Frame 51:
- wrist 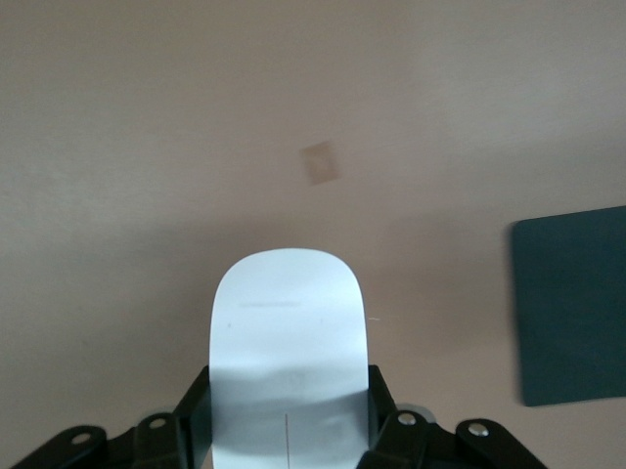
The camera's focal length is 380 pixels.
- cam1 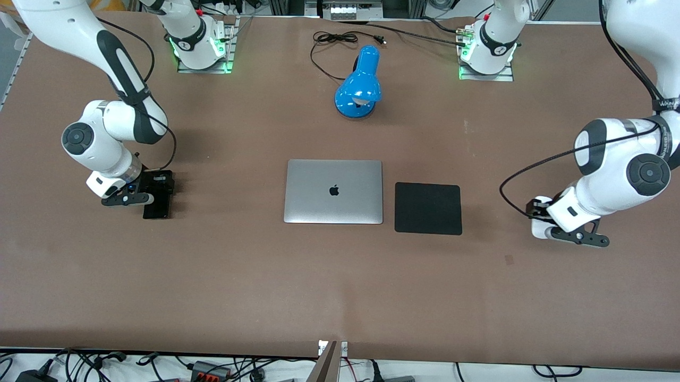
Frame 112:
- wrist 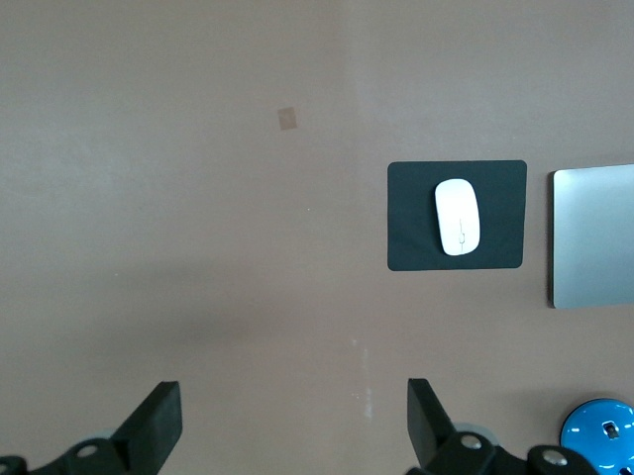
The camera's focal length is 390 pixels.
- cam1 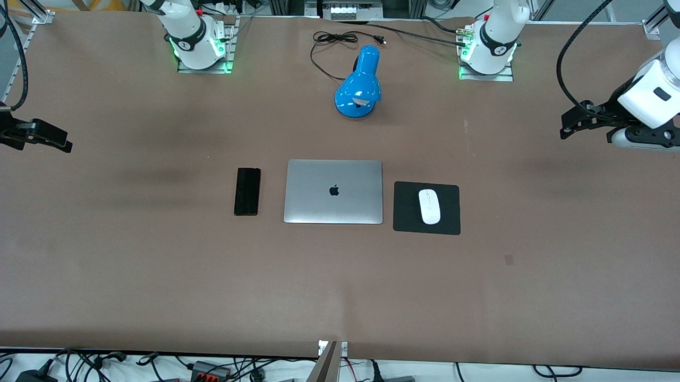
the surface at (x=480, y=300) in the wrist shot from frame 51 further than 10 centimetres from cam Yep
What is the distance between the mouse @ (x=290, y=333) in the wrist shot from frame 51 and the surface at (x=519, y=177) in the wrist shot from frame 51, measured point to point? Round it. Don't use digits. Twenty-four centimetres
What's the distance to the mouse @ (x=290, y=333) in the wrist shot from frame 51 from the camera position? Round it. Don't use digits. Fifteen centimetres
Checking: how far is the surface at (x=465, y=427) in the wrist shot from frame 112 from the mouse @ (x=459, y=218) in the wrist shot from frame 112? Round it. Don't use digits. Thirty-four centimetres
